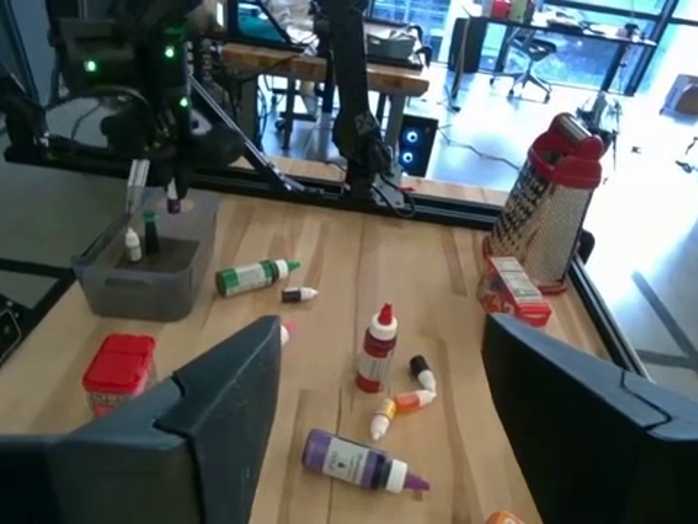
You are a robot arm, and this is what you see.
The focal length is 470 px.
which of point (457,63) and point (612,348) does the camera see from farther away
point (457,63)
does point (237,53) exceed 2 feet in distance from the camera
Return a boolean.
true
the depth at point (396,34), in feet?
about 5.7 feet
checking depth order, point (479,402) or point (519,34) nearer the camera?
point (479,402)
